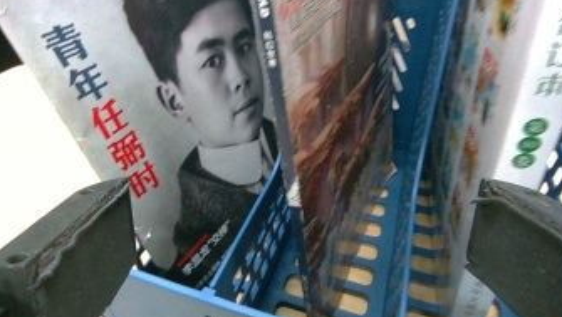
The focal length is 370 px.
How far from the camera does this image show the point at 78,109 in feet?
0.57

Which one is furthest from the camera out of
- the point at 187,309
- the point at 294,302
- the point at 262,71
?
the point at 262,71

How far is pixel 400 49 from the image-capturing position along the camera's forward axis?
1.047 ft

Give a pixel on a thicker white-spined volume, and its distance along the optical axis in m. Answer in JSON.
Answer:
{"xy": [544, 67], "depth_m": 0.116}

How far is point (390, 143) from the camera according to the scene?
0.34m

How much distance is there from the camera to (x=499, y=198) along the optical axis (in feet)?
0.27

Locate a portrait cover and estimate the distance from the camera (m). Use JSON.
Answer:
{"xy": [166, 93], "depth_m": 0.217}

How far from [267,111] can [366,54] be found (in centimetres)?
10.1

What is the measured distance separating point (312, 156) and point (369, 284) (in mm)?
144

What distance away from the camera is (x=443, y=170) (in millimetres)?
239

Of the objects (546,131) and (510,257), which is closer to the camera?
(510,257)

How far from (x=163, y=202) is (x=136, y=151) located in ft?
0.12

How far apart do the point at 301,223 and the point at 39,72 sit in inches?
5.38

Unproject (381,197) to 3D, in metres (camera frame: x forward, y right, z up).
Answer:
(0.330, 0.090, -0.035)

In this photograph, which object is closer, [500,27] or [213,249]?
[500,27]

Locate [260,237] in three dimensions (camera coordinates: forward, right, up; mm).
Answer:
(223, -12, -49)

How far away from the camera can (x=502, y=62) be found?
13.8 centimetres

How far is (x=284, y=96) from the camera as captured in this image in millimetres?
130

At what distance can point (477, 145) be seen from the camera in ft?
0.54
